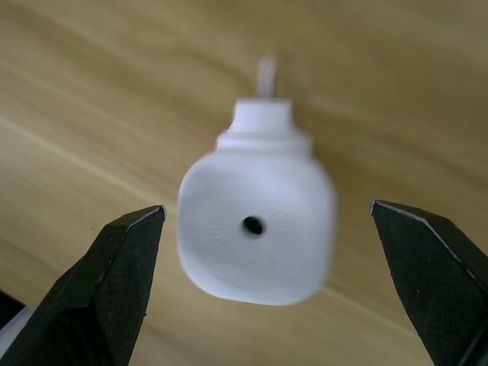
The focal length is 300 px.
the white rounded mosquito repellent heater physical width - 0.04 meters.
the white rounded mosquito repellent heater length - 0.07 meters.
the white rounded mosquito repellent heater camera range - 0.09 meters.
